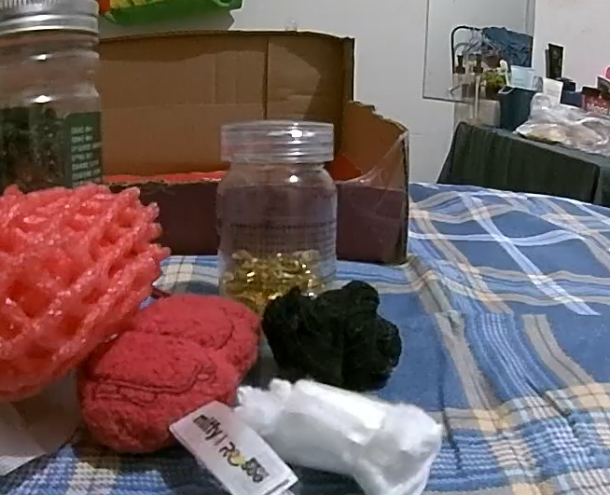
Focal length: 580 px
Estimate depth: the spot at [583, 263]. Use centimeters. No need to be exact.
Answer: around 34 cm
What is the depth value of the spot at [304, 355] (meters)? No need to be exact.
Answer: around 0.17 m
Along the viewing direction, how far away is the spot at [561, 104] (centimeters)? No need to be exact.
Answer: around 121 cm
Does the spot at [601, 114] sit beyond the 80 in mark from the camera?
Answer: nope
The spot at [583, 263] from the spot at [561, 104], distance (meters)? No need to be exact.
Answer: around 1.02 m
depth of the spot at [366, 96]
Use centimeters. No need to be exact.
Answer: around 140 cm
